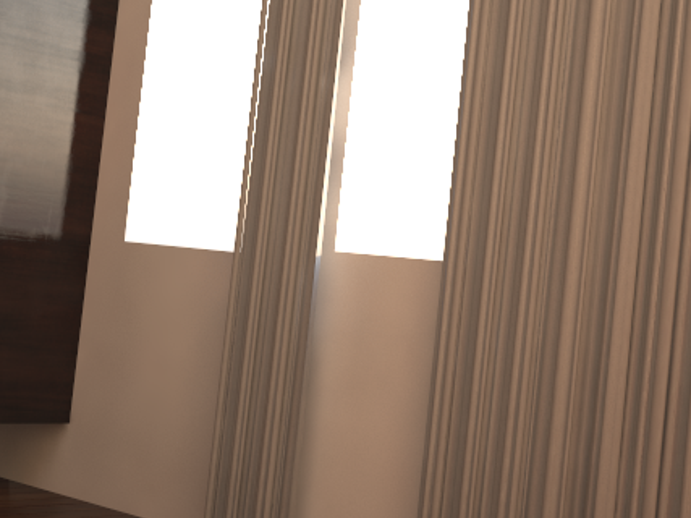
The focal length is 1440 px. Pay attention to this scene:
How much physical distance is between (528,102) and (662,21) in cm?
48

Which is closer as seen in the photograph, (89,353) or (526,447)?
(526,447)

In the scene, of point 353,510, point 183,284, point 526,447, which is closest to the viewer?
point 526,447

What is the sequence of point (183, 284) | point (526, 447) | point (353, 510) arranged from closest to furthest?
point (526, 447)
point (353, 510)
point (183, 284)

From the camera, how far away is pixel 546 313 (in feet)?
14.1

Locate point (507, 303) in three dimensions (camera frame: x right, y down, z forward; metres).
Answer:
(0.49, 0.13, 4.39)

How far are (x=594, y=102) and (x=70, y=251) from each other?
7.60 ft

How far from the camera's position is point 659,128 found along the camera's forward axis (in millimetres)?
4127

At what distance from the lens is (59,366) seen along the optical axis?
5.60 m

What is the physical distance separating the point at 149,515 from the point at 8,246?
113cm

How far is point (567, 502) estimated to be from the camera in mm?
4220

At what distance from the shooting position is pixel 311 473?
4.88 meters

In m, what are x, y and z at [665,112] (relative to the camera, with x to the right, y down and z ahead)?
(0.90, -0.41, 4.08)

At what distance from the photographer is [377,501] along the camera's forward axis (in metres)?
4.70

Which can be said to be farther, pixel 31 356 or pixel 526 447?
pixel 31 356

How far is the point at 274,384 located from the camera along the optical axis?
488 centimetres

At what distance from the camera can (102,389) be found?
5.55m

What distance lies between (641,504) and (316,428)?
4.06 ft

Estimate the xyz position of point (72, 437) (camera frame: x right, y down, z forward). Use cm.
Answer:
(-108, 70, 564)

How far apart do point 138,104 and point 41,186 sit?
1.64ft

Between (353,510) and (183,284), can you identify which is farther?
(183,284)

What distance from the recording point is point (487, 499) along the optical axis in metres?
4.38

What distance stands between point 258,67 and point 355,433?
132cm
